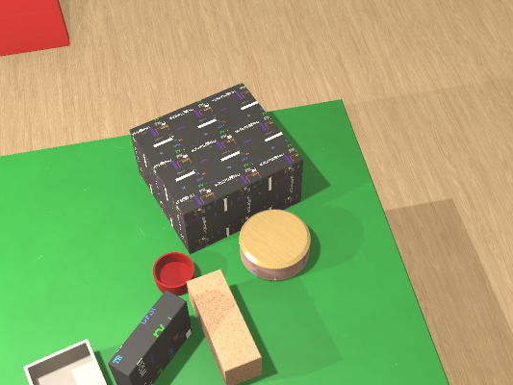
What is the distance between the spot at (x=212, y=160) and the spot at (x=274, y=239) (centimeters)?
~12.0cm

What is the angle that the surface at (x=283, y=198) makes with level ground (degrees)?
~90°

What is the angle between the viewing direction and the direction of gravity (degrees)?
~37°

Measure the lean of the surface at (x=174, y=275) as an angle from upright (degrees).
~90°

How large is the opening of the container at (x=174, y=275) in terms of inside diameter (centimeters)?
~4.5cm

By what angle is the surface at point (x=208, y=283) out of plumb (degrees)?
~90°

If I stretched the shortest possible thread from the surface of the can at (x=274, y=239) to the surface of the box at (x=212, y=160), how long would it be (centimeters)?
~0.6cm

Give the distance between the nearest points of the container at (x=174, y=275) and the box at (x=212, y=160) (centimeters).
~1.3cm

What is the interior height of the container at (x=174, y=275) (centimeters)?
~1.7cm

